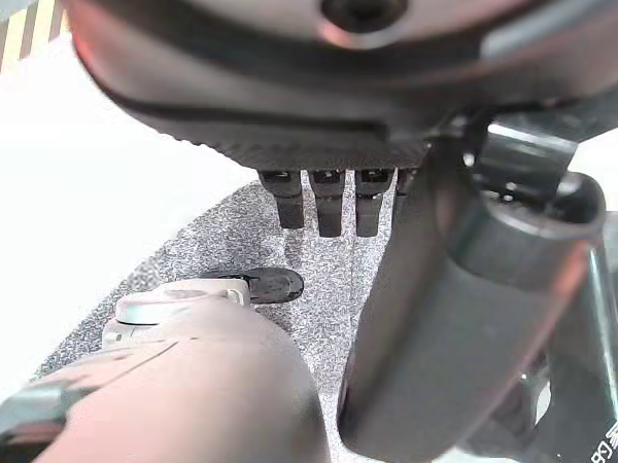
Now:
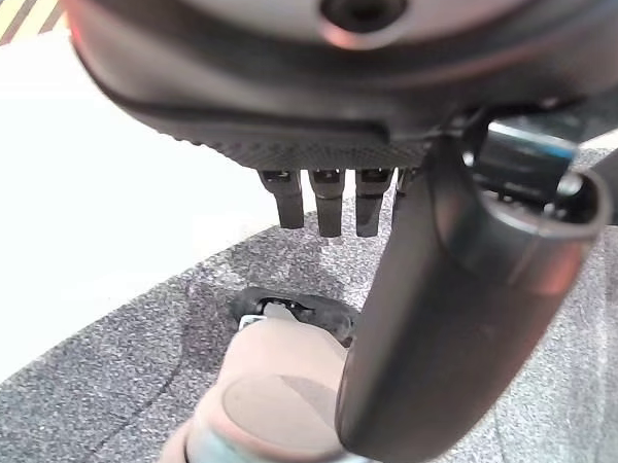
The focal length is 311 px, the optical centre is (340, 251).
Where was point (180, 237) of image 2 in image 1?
[105, 255]
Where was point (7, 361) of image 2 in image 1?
[6, 378]
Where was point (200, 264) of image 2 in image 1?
[128, 274]
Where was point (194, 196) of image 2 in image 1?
[106, 219]
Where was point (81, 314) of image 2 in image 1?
[48, 332]
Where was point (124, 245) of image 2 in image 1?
[62, 273]
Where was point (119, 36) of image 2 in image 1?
on the gripper
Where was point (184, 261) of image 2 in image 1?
[115, 274]
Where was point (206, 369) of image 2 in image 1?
hidden
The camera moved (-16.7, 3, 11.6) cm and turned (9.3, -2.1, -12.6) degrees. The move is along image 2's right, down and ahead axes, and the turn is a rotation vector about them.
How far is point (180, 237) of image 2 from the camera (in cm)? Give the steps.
In image 1: (105, 255)
Lens distortion: small
Corrected for the turn = (105, 255) rotated by (-9.3, 2.1, 12.6) degrees = (121, 255)
Parallax in x = 121 - 180 = -59 px
Pixels from centre = 121 - 340 = -219 px
Depth = (focal length * move right - pixels from centre * move ahead) / parallax = (311 * (-16.7) - (-219) * 11.6) / (-59) = (-5193.7 - (-2540.4)) / (-59) = -2653.3 / (-59) = 45.0 cm
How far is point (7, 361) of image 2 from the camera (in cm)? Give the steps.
In image 1: (6, 378)
Lens distortion: too large to triangulate
Depth by eye ≈ 39.3 cm
